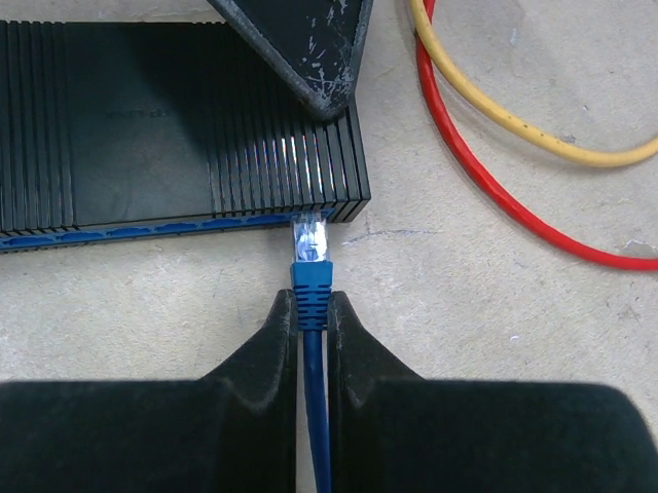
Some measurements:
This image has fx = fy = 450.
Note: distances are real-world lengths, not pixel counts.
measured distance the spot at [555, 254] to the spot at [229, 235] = 133 mm
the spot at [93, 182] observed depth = 129 mm
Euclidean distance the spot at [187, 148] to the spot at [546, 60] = 168 mm
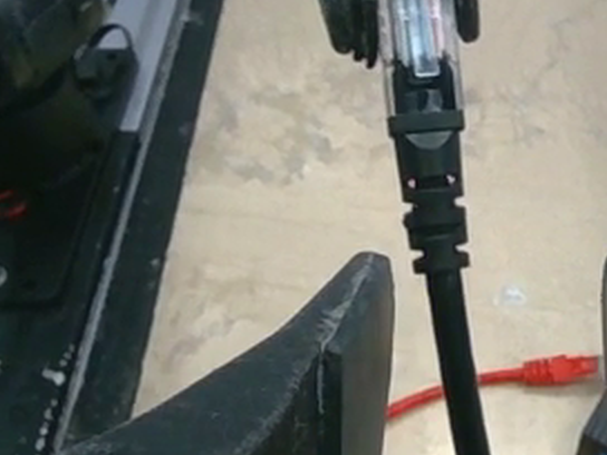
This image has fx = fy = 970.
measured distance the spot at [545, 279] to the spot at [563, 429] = 87 mm
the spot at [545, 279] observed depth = 495 mm
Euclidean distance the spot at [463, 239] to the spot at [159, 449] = 76 mm
